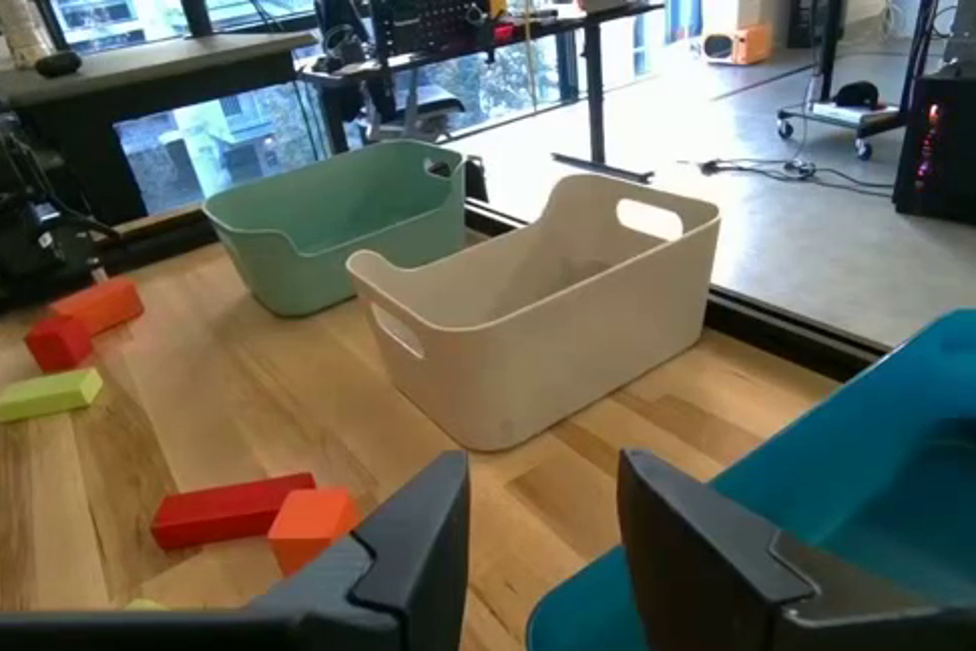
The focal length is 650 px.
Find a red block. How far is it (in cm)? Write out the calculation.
Position in the image: (223, 513)
Opposite edges: (229, 487), (238, 536)
Size in pixels = sqrt((238 - 229)**2 + (536 - 487)**2) = 50 px
Physical size ~ 2.6 cm
Distance = focal length * physical size / size in pixels = 650 * 2.6 / 50 = 33.8 cm
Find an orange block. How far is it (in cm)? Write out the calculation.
Position in the image: (318, 519)
Opposite edges: (273, 547), (346, 491)
Size in pixels = sqrt((346 - 273)**2 + (547 - 491)**2) = 92 px
Physical size ~ 3.8 cm
Distance = focal length * physical size / size in pixels = 650 * 3.8 / 92 = 26.8 cm
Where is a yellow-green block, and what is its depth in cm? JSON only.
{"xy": [59, 392], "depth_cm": 43.7}
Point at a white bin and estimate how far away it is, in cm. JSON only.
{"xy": [523, 324], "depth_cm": 30.8}
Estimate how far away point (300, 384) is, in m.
0.436
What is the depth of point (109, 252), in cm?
66.9
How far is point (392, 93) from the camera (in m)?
3.110
